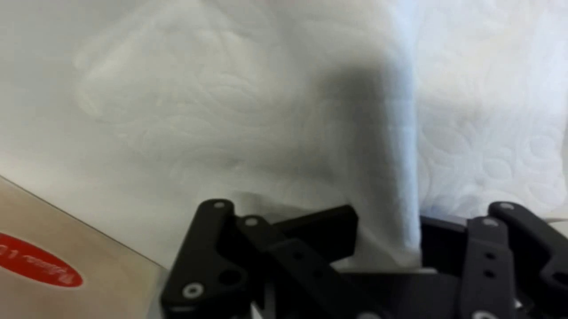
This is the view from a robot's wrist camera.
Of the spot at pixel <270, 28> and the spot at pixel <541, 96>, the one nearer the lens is the spot at pixel <270, 28>.
